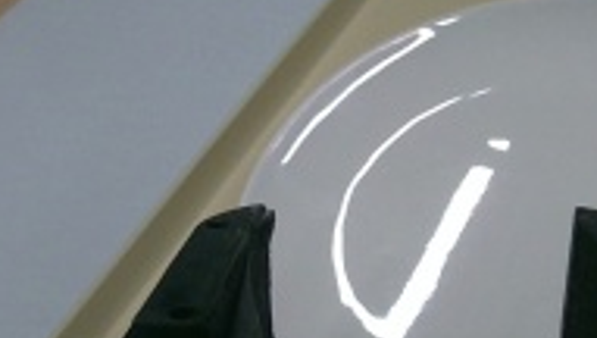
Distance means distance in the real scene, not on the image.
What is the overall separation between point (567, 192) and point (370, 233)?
6.7 cm

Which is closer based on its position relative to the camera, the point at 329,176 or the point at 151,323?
the point at 151,323

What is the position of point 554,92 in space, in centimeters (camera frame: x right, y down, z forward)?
(9.5, -2.8, 24.7)

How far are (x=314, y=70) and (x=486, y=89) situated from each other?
78mm

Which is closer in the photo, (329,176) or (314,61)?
(329,176)

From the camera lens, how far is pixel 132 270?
0.798 ft

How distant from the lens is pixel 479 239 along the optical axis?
21.7cm

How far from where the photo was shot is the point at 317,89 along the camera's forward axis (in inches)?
11.46

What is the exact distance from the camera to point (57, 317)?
0.25 metres

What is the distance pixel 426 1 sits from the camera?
1.029 ft

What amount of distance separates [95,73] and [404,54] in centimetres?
17.0

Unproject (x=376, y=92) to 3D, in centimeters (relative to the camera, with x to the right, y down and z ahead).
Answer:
(3.1, -3.0, 26.8)

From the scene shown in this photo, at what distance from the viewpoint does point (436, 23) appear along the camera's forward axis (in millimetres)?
278

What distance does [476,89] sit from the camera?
0.846 ft

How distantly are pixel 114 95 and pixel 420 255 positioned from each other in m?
0.19

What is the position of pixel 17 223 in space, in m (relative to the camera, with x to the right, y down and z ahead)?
(-0.119, 0.024, 0.298)

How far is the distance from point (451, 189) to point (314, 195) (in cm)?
4.9

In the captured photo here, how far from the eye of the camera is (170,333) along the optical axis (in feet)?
0.24

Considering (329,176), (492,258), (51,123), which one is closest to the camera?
(492,258)

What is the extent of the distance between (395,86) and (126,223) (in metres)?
0.12

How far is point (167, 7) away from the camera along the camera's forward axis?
1.268 feet

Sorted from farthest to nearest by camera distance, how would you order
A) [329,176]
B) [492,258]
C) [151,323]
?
[329,176]
[492,258]
[151,323]

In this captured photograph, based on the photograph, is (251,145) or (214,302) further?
(251,145)
